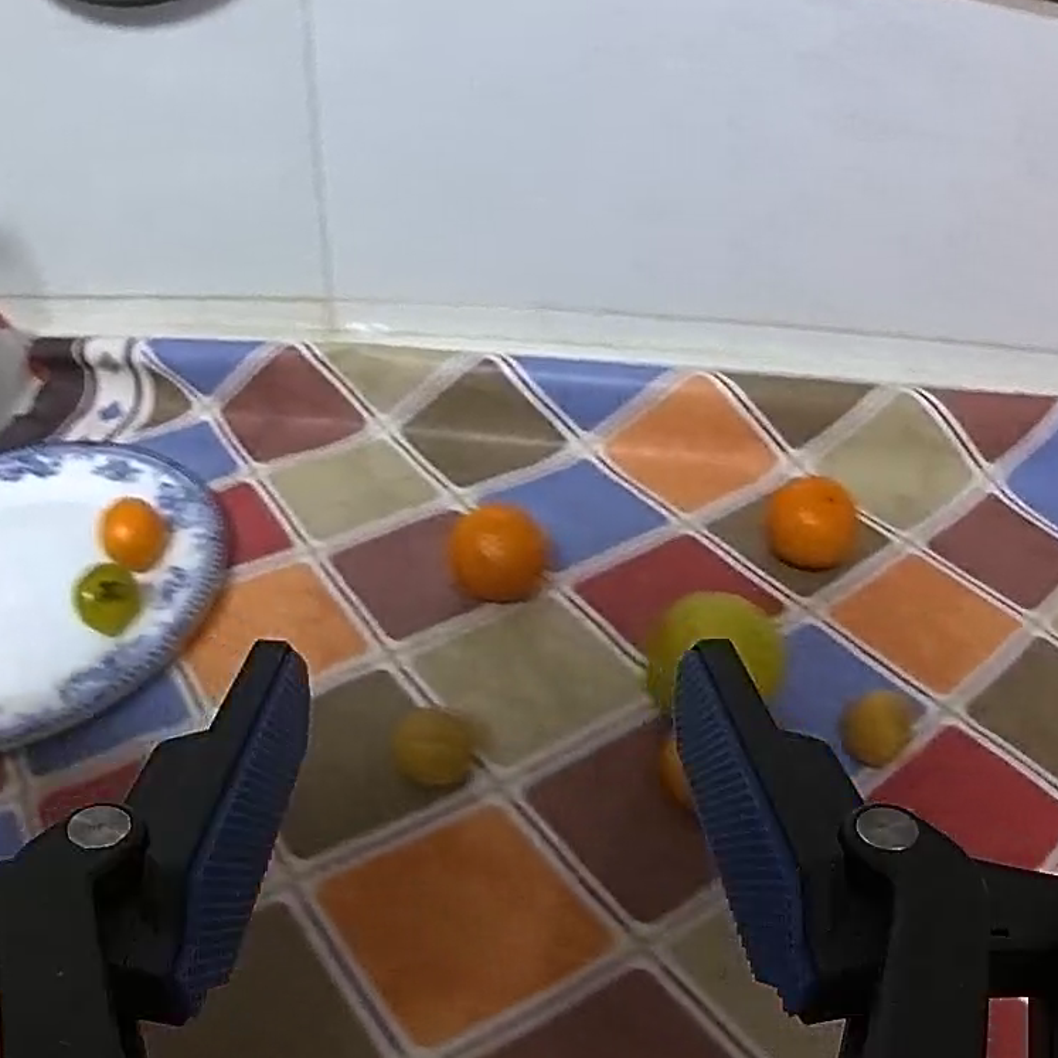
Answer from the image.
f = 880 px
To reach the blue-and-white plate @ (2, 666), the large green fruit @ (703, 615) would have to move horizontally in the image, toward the left.
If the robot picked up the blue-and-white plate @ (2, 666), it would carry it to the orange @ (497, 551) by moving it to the right in the frame.
